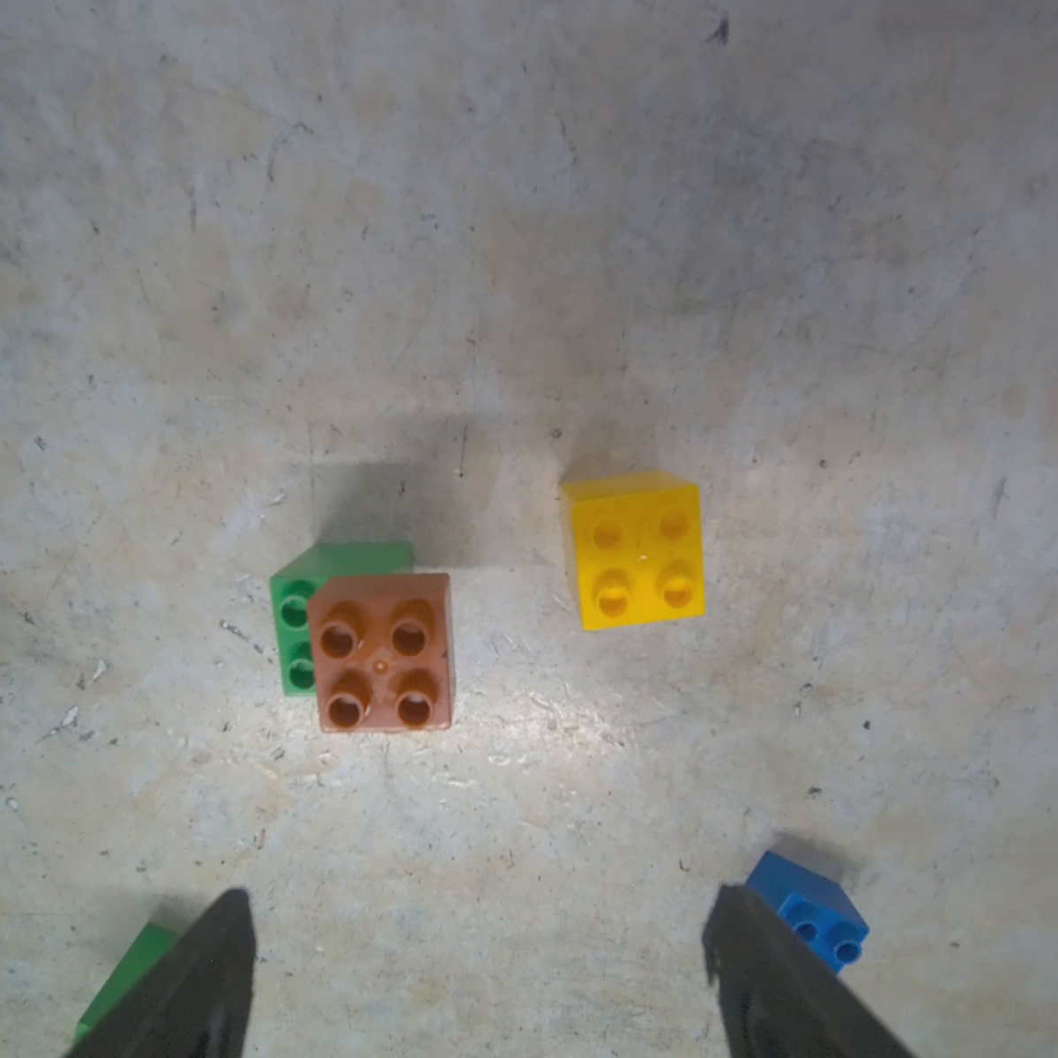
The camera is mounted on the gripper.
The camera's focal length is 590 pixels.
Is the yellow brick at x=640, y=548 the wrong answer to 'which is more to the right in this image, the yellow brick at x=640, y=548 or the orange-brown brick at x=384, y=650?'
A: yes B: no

B

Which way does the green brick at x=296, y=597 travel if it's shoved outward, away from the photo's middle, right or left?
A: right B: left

B

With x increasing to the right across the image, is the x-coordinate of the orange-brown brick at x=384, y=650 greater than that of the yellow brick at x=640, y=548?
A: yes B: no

B

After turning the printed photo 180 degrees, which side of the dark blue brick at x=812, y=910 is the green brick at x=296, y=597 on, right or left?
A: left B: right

B

